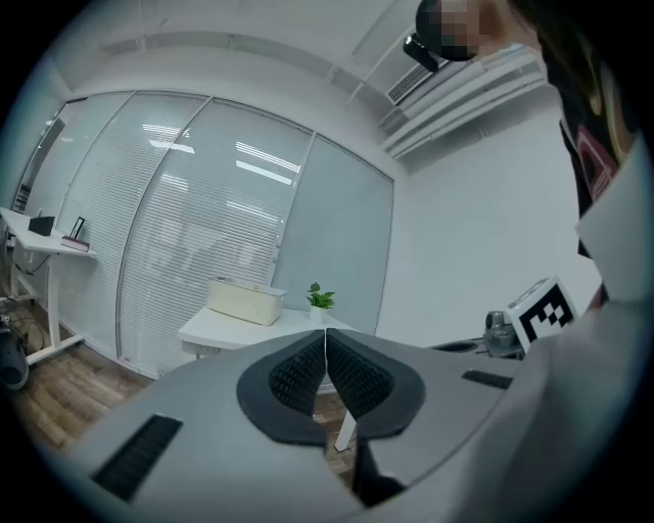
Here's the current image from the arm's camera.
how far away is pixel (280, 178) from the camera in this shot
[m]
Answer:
Somewhere near 1.121 m.
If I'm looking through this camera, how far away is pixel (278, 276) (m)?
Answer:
Roughly 1.075 m.
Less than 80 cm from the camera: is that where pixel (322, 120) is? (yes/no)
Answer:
no
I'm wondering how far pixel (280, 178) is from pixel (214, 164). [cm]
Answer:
Somewhere around 52.5 cm.
